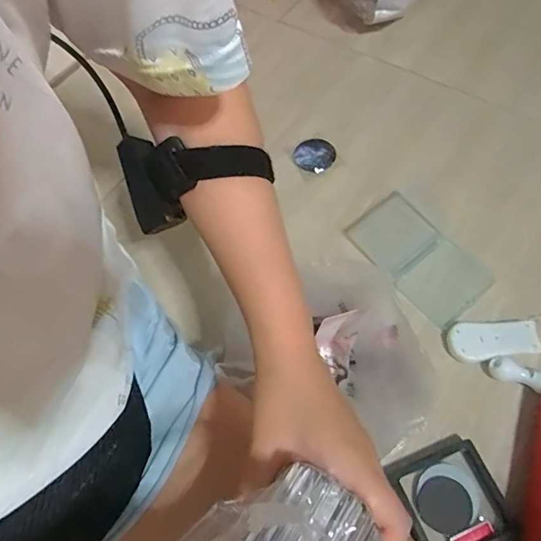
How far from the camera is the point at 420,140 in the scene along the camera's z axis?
689 mm

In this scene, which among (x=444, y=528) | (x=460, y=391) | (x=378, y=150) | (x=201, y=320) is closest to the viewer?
(x=444, y=528)

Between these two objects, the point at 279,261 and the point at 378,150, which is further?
the point at 378,150

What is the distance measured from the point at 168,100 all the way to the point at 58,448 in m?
0.22

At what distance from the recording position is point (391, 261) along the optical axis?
585 millimetres

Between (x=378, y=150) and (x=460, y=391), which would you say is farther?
(x=378, y=150)

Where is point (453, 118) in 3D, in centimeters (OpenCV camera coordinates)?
(26.7, -22.1, 70.3)

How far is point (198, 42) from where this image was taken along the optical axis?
0.722 ft

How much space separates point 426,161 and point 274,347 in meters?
0.47

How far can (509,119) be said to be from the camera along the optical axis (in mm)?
686

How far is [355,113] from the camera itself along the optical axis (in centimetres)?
71.5

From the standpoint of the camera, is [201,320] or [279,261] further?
[201,320]

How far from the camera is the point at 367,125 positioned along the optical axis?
2.306 ft

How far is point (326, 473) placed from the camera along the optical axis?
0.27 meters

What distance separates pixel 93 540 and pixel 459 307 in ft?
1.41

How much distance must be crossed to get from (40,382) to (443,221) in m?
0.51

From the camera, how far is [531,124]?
2.206 feet

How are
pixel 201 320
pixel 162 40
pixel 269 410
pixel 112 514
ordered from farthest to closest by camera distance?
pixel 201 320 > pixel 112 514 > pixel 269 410 > pixel 162 40

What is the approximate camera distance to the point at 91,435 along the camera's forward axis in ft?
0.95

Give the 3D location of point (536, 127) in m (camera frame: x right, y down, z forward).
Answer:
(0.369, -0.198, 0.669)

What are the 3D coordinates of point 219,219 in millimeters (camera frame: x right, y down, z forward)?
(-32, -32, 310)

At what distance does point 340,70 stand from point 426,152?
19.9 cm

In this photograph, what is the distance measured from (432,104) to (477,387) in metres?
0.42
